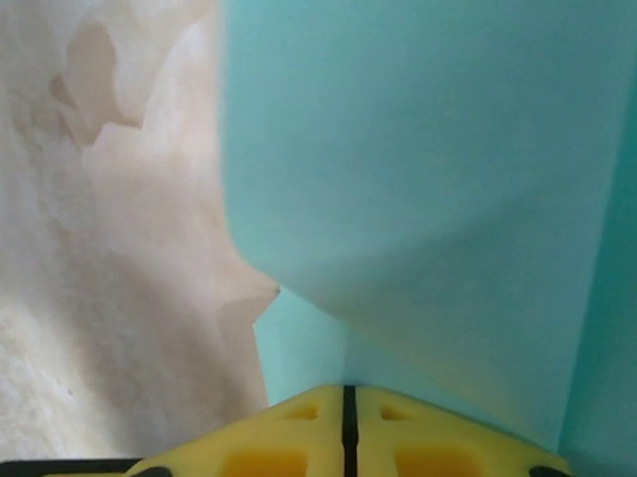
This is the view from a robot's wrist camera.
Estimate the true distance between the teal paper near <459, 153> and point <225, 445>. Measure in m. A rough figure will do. Approximately 0.05m.
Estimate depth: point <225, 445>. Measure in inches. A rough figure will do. Approximately 3in.
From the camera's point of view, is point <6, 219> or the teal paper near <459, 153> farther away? Point <6, 219>.
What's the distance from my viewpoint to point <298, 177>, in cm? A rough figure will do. Approximately 9cm.
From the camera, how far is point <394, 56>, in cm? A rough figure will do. Approximately 7cm.
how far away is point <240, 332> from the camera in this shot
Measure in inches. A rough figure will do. Approximately 5in.
